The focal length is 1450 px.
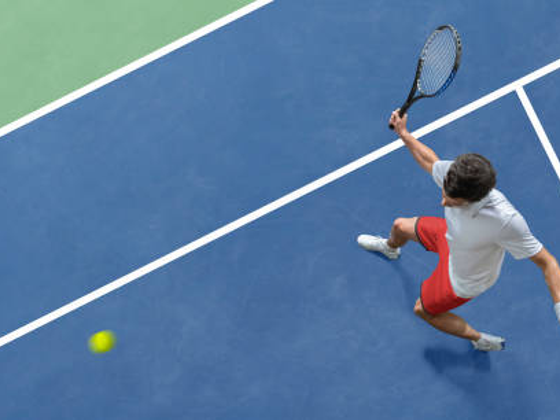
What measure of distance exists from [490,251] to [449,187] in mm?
902

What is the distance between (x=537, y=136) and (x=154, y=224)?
3.02 m

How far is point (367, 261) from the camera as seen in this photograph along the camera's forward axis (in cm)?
1082

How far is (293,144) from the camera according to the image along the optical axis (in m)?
11.3

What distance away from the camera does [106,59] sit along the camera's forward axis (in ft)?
38.5

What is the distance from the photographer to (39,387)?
1060cm

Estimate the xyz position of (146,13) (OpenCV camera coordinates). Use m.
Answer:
(-1.11, -1.63, 11.98)

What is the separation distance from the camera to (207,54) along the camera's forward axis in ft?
38.5

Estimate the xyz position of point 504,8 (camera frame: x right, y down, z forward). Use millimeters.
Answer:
(1811, -1623, 11742)

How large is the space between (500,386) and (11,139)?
4.24 metres

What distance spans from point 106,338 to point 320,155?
217 cm

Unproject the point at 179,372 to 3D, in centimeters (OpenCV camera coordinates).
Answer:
(-74, 119, 1059)

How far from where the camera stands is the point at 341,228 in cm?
1097

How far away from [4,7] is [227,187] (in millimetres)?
2528

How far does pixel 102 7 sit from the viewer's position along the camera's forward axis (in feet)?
39.2

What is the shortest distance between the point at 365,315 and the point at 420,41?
7.78 feet

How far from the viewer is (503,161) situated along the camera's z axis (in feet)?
36.4

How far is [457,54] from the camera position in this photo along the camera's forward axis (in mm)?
8028
